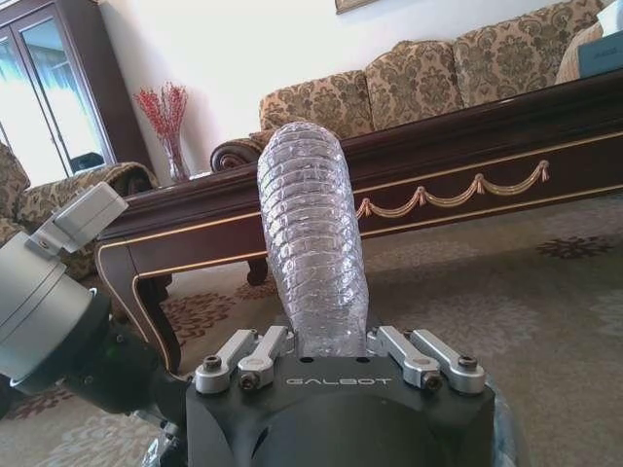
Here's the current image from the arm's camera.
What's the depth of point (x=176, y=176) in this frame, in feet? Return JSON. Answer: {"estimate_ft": 9.7}
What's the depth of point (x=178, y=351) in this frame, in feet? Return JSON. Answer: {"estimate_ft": 3.5}
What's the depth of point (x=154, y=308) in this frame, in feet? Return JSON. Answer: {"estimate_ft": 3.4}
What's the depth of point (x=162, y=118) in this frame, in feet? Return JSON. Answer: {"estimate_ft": 9.6}
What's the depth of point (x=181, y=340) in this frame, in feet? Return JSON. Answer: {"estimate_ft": 4.3}
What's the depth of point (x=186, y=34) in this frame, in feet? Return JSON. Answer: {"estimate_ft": 9.5}
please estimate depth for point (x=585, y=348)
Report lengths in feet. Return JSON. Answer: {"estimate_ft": 2.5}
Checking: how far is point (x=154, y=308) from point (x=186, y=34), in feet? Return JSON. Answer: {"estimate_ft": 8.5}
